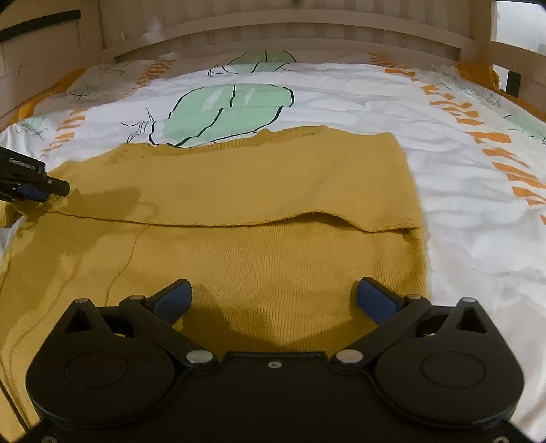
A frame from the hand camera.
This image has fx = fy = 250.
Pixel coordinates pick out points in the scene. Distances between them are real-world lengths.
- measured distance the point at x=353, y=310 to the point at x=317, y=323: 1.8 cm
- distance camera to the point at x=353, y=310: 10.9 cm
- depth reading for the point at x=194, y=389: 4.5 cm
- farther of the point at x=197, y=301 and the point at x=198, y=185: The point at x=198, y=185
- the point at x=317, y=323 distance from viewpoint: 10.6 cm
